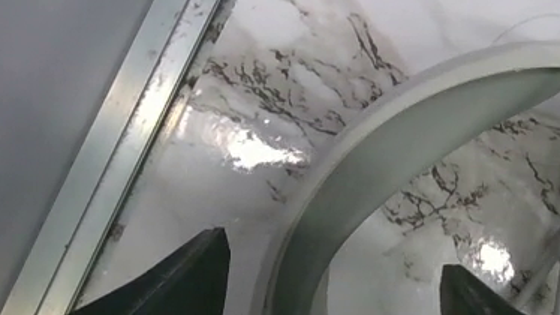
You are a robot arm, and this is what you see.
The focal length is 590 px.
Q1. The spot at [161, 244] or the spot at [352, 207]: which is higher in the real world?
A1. the spot at [352, 207]

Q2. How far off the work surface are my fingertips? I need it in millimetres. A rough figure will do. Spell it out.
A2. fifty-six millimetres

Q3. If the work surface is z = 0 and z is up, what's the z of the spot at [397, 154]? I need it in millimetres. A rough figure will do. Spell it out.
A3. forty-seven millimetres

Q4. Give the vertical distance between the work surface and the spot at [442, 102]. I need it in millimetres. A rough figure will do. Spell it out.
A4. fifty-three millimetres

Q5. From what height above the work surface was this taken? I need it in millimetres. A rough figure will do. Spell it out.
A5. two hundred five millimetres

